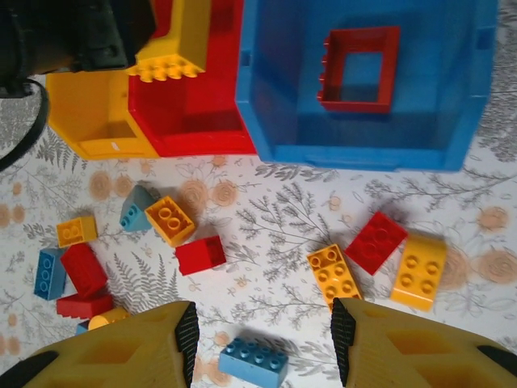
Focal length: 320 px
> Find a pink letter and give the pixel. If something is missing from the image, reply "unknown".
unknown
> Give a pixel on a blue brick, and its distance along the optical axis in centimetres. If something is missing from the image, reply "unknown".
253,361, 30.4 cm
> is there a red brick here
Yes
